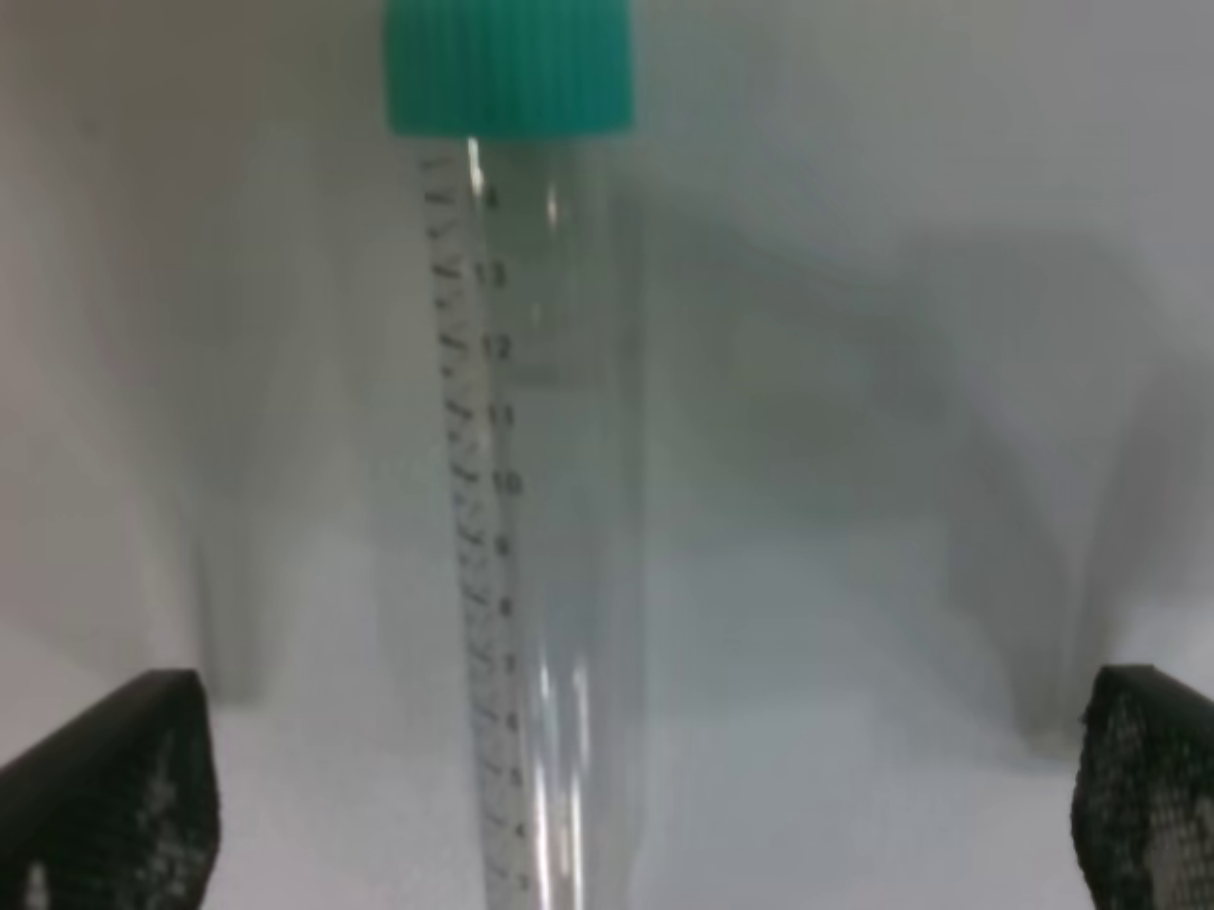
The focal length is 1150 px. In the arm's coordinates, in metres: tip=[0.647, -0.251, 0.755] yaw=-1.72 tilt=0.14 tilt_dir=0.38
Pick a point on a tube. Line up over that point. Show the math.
Tube: pixel (541, 550)
Going straight down, the gripper lands at: (636, 699)
Error right in the picture ≈ -0.010 m
Error up in the picture ≈ 0.018 m
Picture right, in the arm's axes = (cos(yaw), sin(yaw)) = (cos(-1.72), sin(-1.72)) = (-0.149, -0.989)
Picture up, in the arm's axes = (-sin(yaw), cos(yaw)) = (0.989, -0.149)
Move = error right * picture right + error up * picture up = -0.010 * (-0.149, -0.989) + 0.018 * (0.989, -0.149) = (0.019, 0.007) m
New position = tip + move = (0.647, -0.251) + (0.019, 0.007) = (0.666, -0.244) m
Length of the move = sqrt(0.019^2 + 0.007^2) = 0.02025 m
Already lined up (within 0.02 m)? 0.02025 >= 0.02, so no
